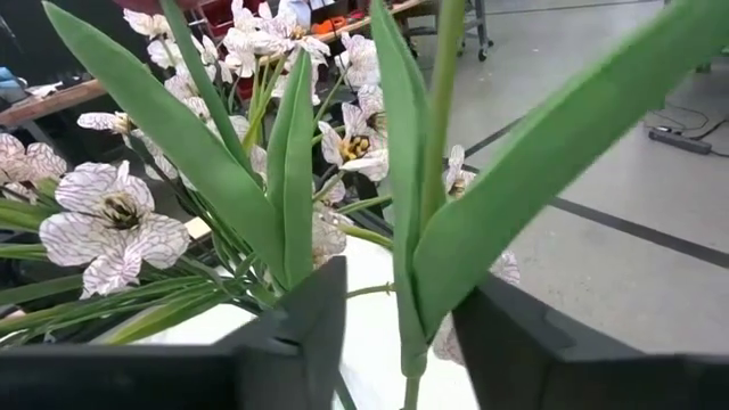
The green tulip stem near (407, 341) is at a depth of 10.5 centimeters.
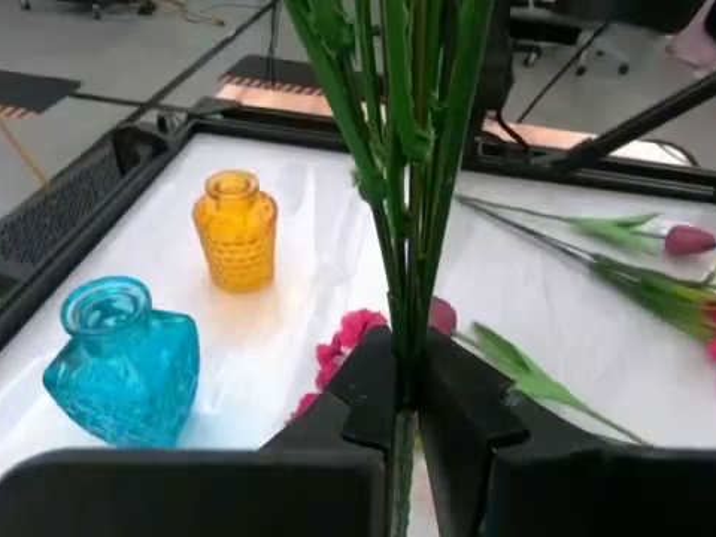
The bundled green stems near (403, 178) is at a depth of 8.3 centimeters.
